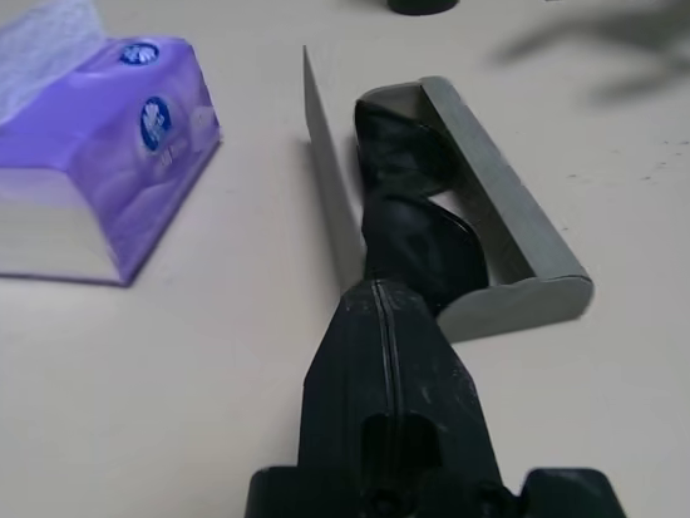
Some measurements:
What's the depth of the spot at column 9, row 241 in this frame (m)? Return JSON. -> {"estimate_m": 0.208}
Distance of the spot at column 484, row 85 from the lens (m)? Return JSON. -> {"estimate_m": 0.307}
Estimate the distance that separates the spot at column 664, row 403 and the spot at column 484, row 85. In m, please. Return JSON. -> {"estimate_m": 0.218}
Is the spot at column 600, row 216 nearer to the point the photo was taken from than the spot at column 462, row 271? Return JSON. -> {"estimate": false}
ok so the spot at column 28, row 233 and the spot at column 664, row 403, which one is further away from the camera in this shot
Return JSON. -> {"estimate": "spot at column 28, row 233"}
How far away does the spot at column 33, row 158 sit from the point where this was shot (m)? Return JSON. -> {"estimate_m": 0.178}
